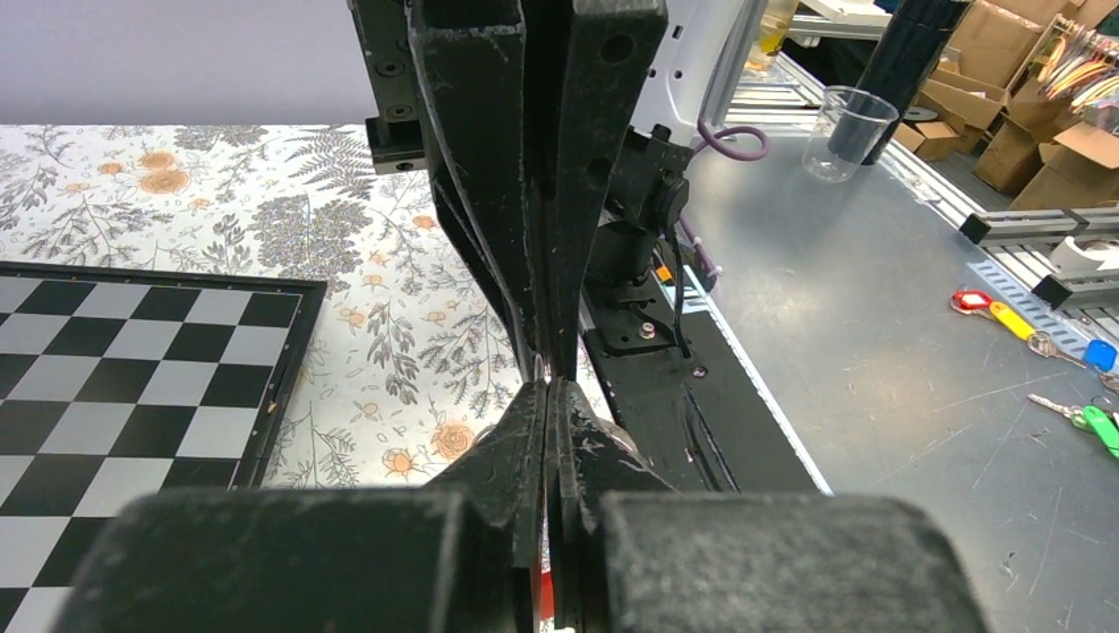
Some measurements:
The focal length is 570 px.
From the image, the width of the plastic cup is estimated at 73 mm.
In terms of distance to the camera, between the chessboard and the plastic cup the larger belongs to the plastic cup.
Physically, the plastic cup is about 109 mm in length.
